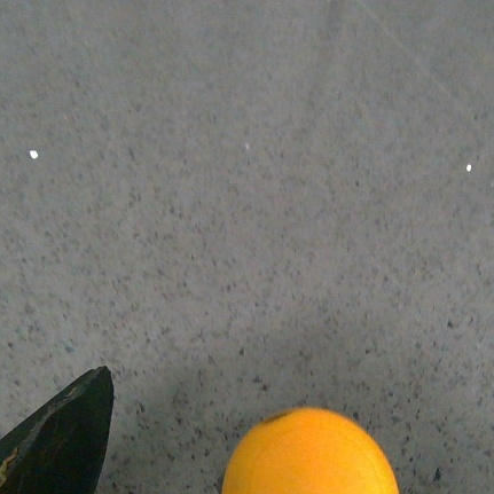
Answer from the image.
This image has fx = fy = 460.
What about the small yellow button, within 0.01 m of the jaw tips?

no

